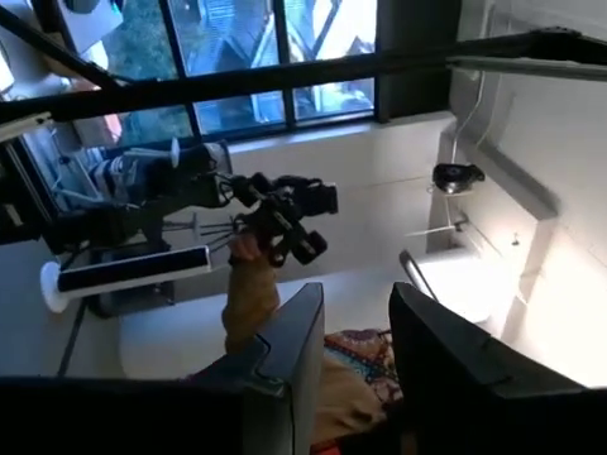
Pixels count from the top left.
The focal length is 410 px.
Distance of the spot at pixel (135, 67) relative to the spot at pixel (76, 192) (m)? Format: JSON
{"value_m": 1.11}
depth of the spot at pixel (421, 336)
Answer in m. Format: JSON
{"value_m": 0.08}
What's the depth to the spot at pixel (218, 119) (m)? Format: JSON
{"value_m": 3.53}
